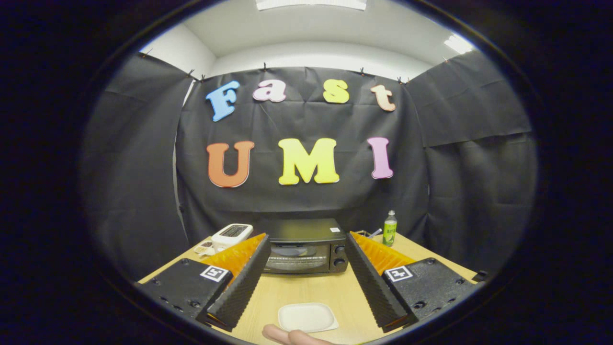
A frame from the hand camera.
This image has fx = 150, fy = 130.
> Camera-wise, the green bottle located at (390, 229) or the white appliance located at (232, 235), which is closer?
The white appliance is closer to the camera.
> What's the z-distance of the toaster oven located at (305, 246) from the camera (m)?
Approximately 0.437 m.
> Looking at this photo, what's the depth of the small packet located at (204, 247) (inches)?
It's 20.8 in away.
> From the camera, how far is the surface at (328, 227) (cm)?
It's 57.3 cm away.
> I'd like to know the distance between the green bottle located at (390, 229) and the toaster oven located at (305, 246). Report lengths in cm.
Looks like 43.9 cm.
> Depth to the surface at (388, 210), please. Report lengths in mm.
The camera is 930 mm from the surface at (388, 210).
